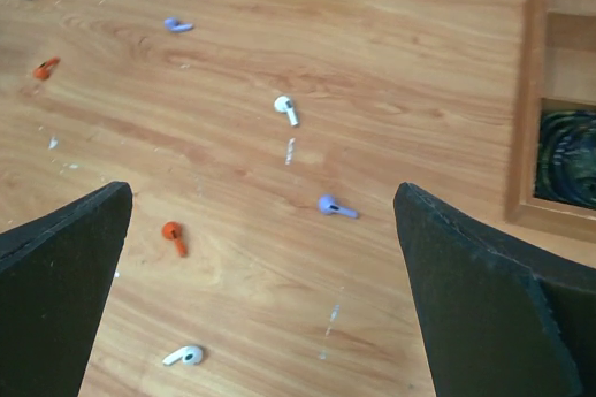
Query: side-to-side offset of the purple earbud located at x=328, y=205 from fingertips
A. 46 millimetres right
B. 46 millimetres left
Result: A
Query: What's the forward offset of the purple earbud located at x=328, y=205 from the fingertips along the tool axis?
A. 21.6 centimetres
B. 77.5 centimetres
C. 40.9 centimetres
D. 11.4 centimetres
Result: D
